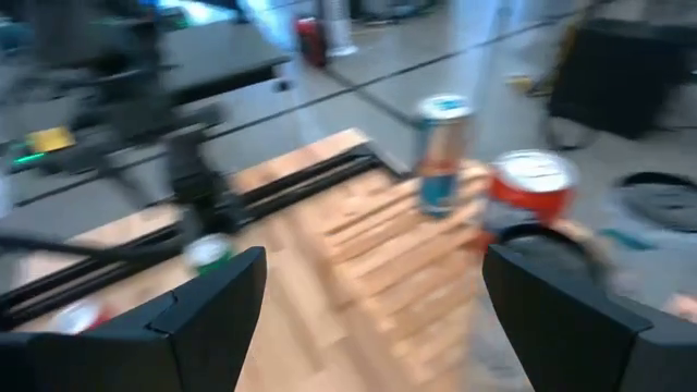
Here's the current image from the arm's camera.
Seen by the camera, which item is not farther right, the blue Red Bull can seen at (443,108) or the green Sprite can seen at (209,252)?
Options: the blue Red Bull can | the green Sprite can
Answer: the green Sprite can
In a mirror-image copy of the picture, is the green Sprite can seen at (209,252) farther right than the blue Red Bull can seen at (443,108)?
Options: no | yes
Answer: yes
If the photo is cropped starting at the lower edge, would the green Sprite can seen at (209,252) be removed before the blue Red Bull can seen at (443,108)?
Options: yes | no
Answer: yes
